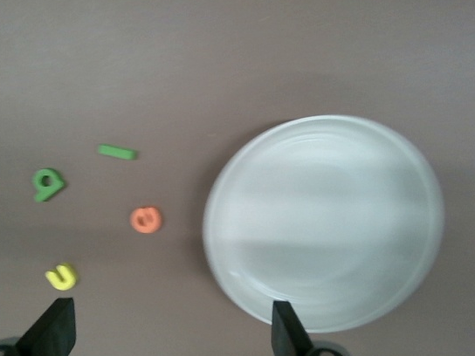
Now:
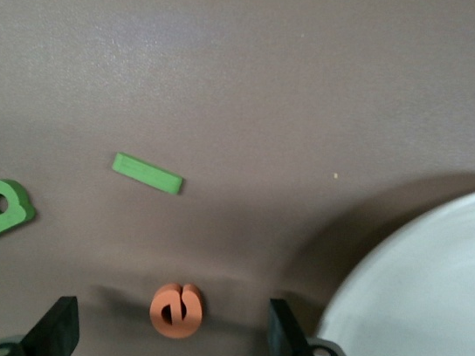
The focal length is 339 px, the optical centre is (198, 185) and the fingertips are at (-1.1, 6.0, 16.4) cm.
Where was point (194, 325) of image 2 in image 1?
[155, 225]
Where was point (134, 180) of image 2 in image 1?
[110, 156]
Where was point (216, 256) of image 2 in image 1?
[159, 187]
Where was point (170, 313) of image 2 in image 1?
[142, 220]
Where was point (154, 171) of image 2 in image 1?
[119, 150]
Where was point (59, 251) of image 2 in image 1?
[81, 201]
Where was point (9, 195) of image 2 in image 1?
[51, 175]
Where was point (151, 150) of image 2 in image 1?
[116, 139]
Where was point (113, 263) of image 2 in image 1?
[108, 201]
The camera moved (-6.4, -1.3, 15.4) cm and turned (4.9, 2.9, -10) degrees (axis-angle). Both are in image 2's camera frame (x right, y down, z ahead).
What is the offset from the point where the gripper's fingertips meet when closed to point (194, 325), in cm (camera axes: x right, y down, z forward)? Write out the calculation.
In image 1: (155, 225)
Lens distortion: small
With the camera's turn undone = (155, 225) rotated by (-4.9, -2.9, 10) degrees = (128, 245)
Shift in y = 245 - 325 = -80 px
Pixels from centre = 245 - 185 = 60 px
Depth = (focal length * move down - pixels from centre * move ahead) / shift = (339 * (-1.3) - 60 * 15.4) / (-80) = (-440.7 - 924) / (-80) = -1364.7 / (-80) = 17.1 cm
Right of the camera = (x - centre x) * depth / focal length = (194 - 198) * 17.1 / 339 = -0.2 cm
Down from the camera = (y - centre y) * depth / focal length = (325 - 185) * 17.1 / 339 = 7.1 cm
Offset = (right, down, depth) - fingertips = (-0.2, 7.1, 17.1) - (-1.1, 6.0, 16.4) = (0.9, 1.1, 0.7) cm
Between the fingers? maybe
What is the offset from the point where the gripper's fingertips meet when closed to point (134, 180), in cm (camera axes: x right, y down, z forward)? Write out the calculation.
In image 1: (110, 156)
Lens distortion: small
With the camera's turn undone = (110, 156) rotated by (-4.9, -2.9, 10) degrees = (96, 168)
Shift in x = 96 - 134 = -38 px
Pixels from centre = 96 - 198 = -102 px
Depth = (focal length * move right - pixels from centre * move ahead) / shift = (339 * (-6.4) - (-102) * 15.4) / (-38) = (-2169.6 - (-1570.8)) / (-38) = -598.8 / (-38) = 15.8 cm
Right of the camera = (x - centre x) * depth / focal length = (134 - 198) * 15.8 / 339 = -3.0 cm
Down from the camera = (y - centre y) * depth / focal length = (180 - 185) * 15.8 / 339 = -0.2 cm
Offset = (right, down, depth) - fingertips = (-3.0, -0.2, 15.8) - (-1.1, 6.0, 16.4) = (-1.9, -6.2, -0.6) cm
Between the fingers? no
